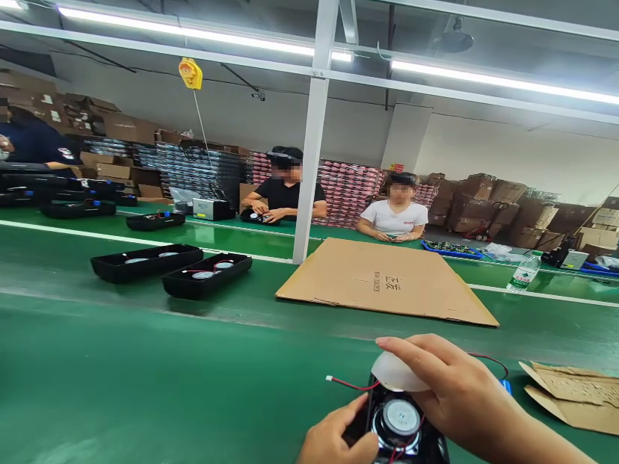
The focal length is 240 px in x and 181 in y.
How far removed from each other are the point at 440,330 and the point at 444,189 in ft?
17.73

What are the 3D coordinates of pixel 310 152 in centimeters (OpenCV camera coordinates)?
(1.0, -31.8, 76.5)

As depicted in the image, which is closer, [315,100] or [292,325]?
[292,325]

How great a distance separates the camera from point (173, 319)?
1.898 ft

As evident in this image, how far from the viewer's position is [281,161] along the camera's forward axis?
5.030ft

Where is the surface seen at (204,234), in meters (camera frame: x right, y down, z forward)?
(-0.606, 0.026, 1.623)

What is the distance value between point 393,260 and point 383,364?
0.82 meters

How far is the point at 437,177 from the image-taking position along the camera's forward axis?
5154mm

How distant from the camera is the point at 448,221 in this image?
5.03 meters

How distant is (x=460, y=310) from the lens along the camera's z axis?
0.58m

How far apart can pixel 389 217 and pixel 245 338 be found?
1.28m

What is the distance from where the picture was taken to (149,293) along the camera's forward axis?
722 mm

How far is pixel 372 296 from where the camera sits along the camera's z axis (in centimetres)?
65.4

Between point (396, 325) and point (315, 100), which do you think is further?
point (315, 100)

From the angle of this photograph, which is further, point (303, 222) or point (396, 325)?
point (303, 222)

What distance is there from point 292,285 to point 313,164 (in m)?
0.49

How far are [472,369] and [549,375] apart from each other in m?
0.46

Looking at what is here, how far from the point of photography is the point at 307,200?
0.81 metres

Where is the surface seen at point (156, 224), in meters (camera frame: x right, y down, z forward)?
(-0.719, -0.043, 1.381)

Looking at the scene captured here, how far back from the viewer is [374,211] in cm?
155.4

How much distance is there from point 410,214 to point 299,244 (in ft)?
2.95
